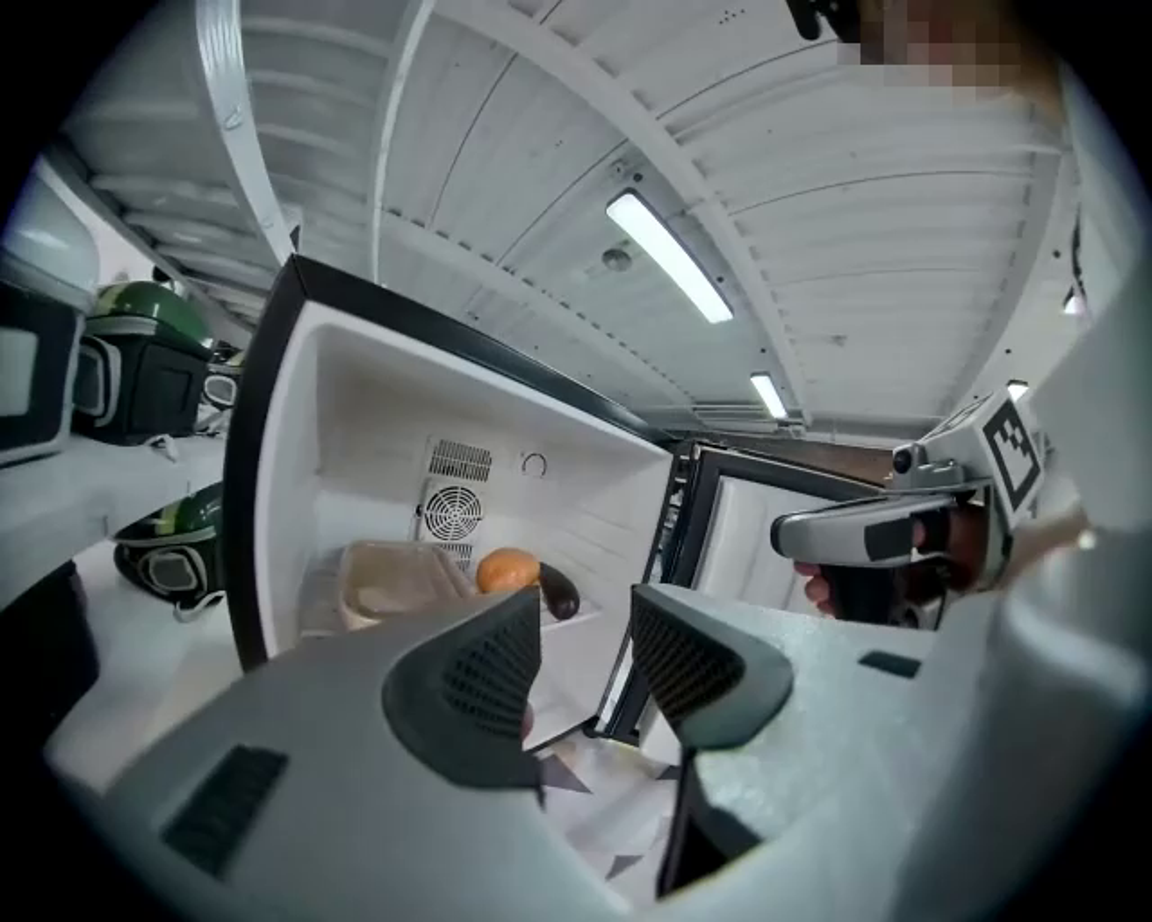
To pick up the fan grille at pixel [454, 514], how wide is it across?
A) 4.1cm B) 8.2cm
B
